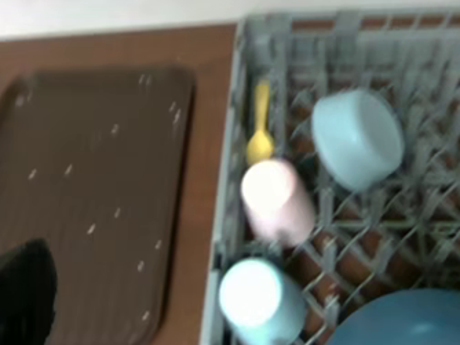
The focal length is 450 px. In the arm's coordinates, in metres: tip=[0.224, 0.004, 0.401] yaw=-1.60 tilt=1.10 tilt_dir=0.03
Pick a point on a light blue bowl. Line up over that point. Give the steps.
Light blue bowl: pixel (422, 324)
Where the gripper would land: below the picture
Error right in the picture ≈ 0.092 m
Error up in the picture ≈ 0.058 m
Picture right, in the arm's axes = (cos(yaw), sin(yaw)) = (cos(-1.60), sin(-1.60)) = (-0.029, -1.000)
Picture up, in the arm's axes = (-sin(yaw), cos(yaw)) = (1.000, -0.029)
Move = error right · picture right + error up · picture up = 0.092 · (-0.029, -1.000) + 0.058 · (1.000, -0.029) = (0.055, -0.094) m
Target = tip + move = (0.224, 0.004) + (0.055, -0.094) = (0.279, -0.090) m
Distance to move = √(0.055² + (-0.094)²) = 0.109 m
Already lined up (within 0.02 m)? 0.109 ≥ 0.02, so no
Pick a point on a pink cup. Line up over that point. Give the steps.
Pink cup: pixel (280, 211)
Where the gripper would land: below the picture
Error right in the picture ≈ -0.023 m
Error up in the picture ≈ 0.166 m
Picture right, in the arm's axes = (cos(yaw), sin(yaw)) = (cos(-1.60), sin(-1.60)) = (-0.029, -1.000)
Picture up, in the arm's axes = (-sin(yaw), cos(yaw)) = (1.000, -0.029)
Move = error right · picture right + error up · picture up = -0.023 · (-0.029, -1.000) + 0.166 · (1.000, -0.029) = (0.167, 0.018) m
Target = tip + move = (0.224, 0.004) + (0.167, 0.018) = (0.391, 0.022) m
Distance to move = √(0.167² + 0.018²) = 0.168 m
Already lined up (within 0.02 m)? 0.168 ≥ 0.02, so no
